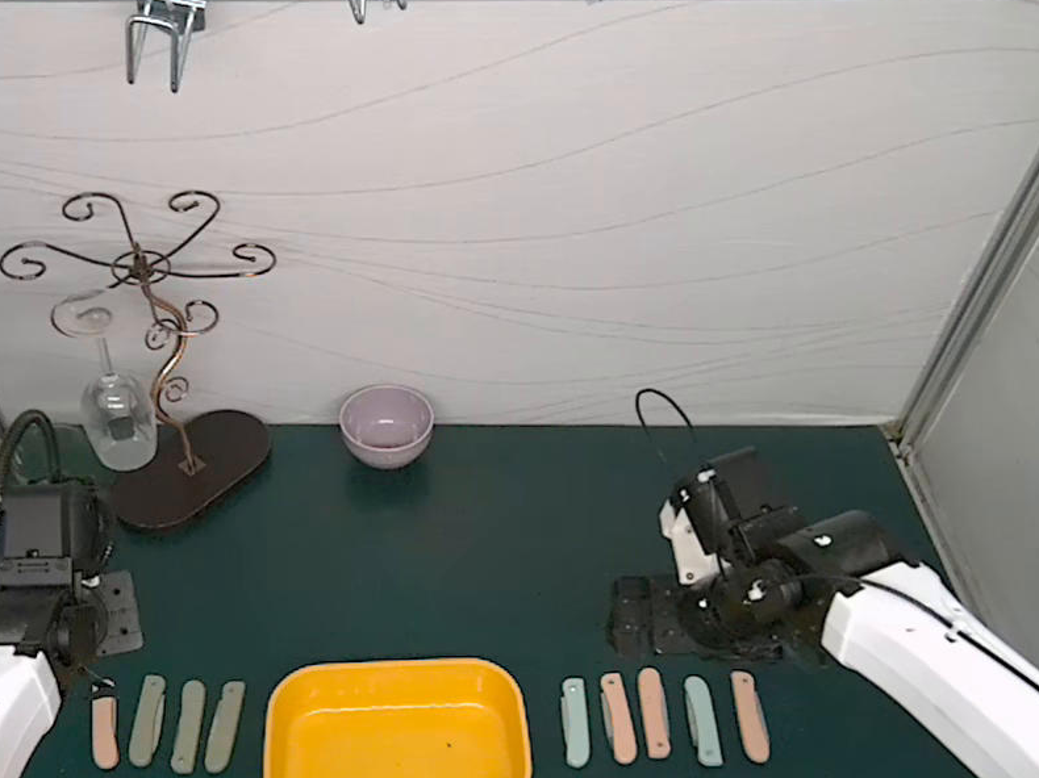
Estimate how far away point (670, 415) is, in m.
0.69
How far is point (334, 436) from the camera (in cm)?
118.0
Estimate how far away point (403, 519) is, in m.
1.21
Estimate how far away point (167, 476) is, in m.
1.18
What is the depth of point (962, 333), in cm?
113.3
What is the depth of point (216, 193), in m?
1.01
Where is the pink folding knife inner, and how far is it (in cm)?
(621, 723), 96.9 cm
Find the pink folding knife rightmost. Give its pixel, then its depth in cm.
(656, 722), 97.3 cm
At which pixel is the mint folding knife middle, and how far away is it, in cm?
(705, 735), 96.5 cm
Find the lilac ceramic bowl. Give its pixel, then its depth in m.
(386, 426), 1.205 m
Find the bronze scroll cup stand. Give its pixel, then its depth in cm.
(207, 464), 118.1 cm
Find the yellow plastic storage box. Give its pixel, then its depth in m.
(357, 748), 0.960 m
